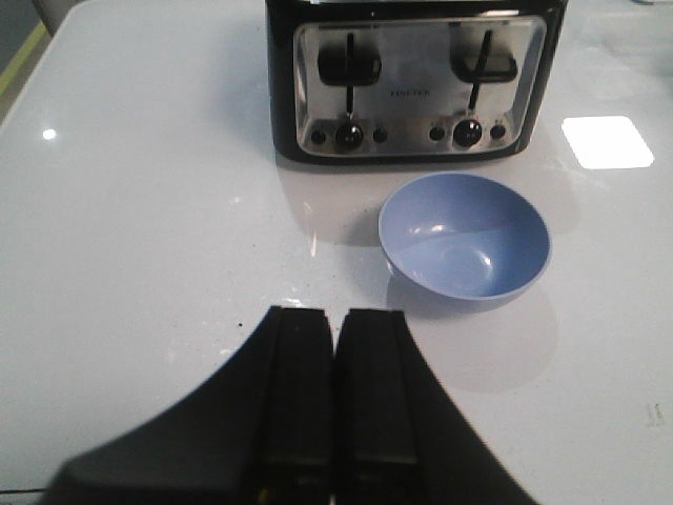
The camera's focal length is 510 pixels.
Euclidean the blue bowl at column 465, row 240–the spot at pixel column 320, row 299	14.2 cm.
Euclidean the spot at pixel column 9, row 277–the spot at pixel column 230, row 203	19.9 cm.
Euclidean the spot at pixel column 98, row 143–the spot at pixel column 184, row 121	9.5 cm.
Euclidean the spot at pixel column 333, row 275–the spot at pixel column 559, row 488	22.5 cm.
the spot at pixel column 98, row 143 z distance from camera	56.9 cm.
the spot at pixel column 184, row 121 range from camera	59.4 cm.
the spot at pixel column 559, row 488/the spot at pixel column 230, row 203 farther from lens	The spot at pixel column 230, row 203.
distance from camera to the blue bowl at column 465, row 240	46.5 cm.
